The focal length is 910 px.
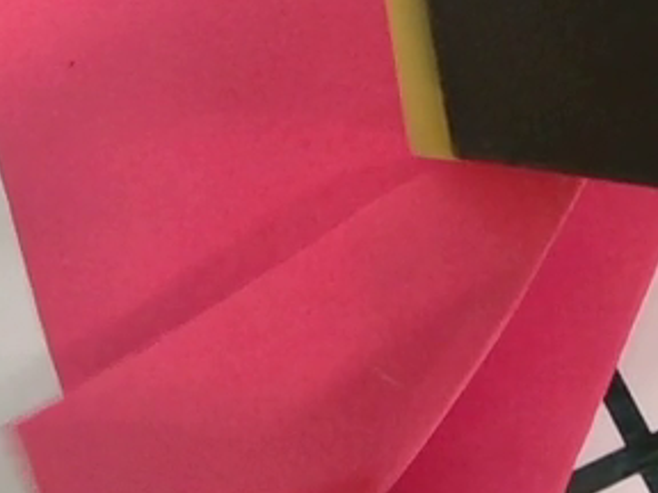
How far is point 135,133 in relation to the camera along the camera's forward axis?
14.0cm

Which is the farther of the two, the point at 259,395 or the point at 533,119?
the point at 259,395

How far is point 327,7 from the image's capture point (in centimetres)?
14.1

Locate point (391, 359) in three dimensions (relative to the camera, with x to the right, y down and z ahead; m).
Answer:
(0.009, 0.016, 0.125)

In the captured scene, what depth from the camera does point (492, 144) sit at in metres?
0.06

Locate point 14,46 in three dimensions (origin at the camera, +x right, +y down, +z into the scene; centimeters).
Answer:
(-5.1, -3.2, 14.6)

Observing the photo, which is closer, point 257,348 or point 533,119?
point 533,119

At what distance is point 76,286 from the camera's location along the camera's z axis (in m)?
0.14

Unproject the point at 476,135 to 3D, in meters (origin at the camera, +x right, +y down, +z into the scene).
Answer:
(0.010, -0.008, 0.063)

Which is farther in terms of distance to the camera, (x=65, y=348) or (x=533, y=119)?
(x=65, y=348)

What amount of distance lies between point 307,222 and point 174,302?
0.02 m

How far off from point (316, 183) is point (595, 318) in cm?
4.5

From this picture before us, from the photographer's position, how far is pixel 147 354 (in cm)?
13.3

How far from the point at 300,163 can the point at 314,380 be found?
33 millimetres

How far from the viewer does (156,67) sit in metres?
0.14

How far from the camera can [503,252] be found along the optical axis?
0.416 feet

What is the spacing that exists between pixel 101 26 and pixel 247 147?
3.3 cm

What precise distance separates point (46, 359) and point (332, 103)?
57 millimetres

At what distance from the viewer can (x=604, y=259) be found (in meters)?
0.13

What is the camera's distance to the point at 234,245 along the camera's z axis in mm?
135
